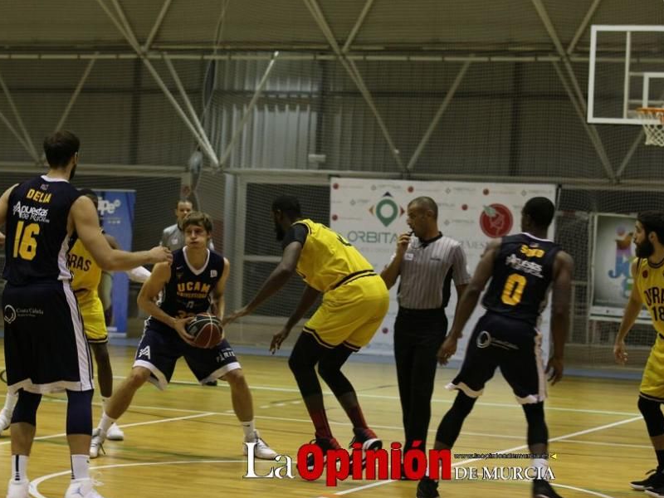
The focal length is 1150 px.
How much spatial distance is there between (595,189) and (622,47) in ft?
8.06

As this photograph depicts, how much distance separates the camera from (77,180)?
2351 cm

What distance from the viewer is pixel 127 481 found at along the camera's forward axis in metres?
7.46

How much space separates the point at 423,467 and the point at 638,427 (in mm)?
4691

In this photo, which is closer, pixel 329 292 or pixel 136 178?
pixel 329 292

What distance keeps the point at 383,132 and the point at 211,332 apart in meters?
12.0

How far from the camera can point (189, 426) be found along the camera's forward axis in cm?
1037

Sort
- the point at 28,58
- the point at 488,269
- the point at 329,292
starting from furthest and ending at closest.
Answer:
the point at 28,58, the point at 329,292, the point at 488,269

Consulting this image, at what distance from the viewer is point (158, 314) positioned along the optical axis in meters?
8.22

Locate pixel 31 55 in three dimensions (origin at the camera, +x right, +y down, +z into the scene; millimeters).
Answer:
(-5611, -3625, 21467)

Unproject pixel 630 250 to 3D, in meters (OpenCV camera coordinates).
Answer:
(4.65, 0.02, 18.06)

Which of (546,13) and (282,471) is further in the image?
(546,13)

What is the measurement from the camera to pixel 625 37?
17.4 metres

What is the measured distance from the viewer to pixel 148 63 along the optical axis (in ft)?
67.5

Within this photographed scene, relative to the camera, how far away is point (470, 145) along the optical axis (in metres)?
19.9

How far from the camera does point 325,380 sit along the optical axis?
27.9ft

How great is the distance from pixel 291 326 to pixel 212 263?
2.43 ft

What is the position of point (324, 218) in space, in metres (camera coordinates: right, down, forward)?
(-0.13, -0.54, 20.47)

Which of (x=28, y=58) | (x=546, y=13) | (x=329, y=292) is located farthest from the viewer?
(x=28, y=58)

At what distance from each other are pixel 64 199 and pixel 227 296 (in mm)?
14168

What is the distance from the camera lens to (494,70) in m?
19.7

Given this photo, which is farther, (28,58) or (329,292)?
(28,58)

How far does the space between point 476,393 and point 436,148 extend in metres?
13.3
